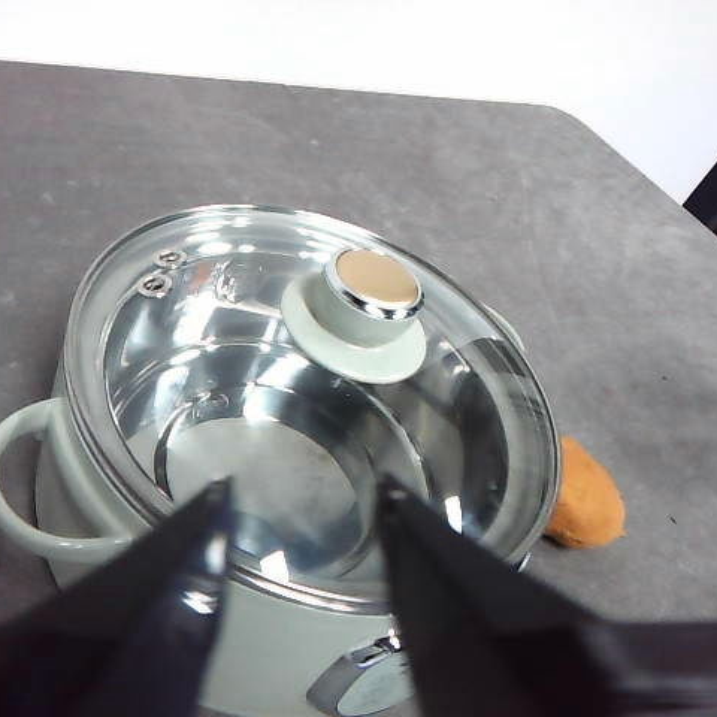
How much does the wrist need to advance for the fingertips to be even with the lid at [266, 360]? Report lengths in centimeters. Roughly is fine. 28 cm
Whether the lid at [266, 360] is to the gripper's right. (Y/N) N
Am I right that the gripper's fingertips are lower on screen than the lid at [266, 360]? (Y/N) Y
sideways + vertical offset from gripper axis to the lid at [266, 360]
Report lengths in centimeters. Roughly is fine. left 2 cm / down 8 cm
